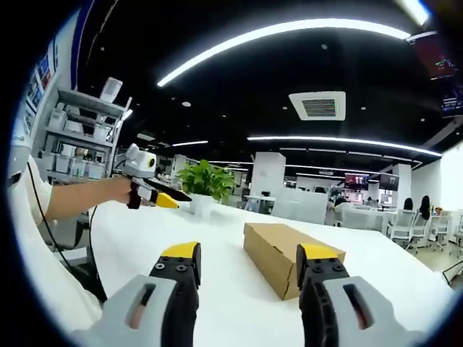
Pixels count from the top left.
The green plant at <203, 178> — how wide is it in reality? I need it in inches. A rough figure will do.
Roughly 7 in.
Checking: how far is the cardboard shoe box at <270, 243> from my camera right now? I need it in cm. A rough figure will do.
31 cm, roughly.
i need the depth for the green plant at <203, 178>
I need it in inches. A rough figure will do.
I'd say 33 in.
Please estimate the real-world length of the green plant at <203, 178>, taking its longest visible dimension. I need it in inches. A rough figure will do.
I'd say 14 in.
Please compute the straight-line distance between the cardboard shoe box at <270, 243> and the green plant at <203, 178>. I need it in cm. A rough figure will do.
My estimate is 61 cm.
